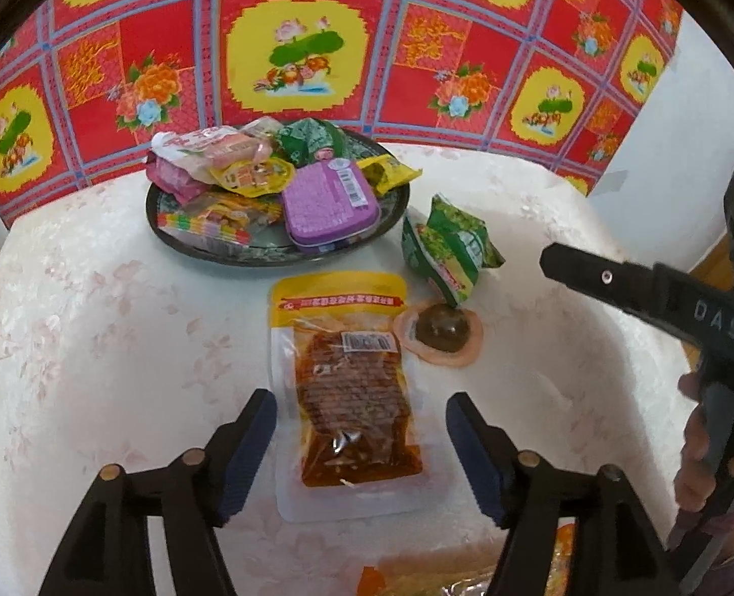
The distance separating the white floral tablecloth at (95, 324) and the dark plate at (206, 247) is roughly 80 mm.
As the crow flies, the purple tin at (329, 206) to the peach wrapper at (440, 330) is 84 mm.
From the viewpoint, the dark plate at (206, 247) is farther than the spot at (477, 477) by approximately 61 mm.
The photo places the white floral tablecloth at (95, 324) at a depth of 119 mm.
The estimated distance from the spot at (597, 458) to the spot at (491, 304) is 118 mm.
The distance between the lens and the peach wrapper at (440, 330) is 151 mm.
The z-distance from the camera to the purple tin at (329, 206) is 151 mm.
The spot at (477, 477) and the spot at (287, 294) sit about 113 mm from each other.
